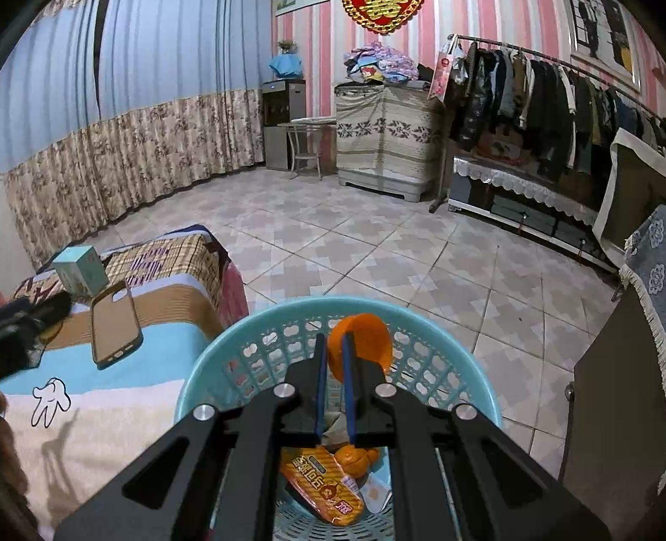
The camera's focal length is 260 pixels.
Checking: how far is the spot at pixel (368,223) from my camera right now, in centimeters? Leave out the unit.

155.3

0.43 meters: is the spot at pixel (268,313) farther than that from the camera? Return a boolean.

false

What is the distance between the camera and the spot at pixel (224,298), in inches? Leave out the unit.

18.7

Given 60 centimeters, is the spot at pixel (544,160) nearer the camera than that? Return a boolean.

false

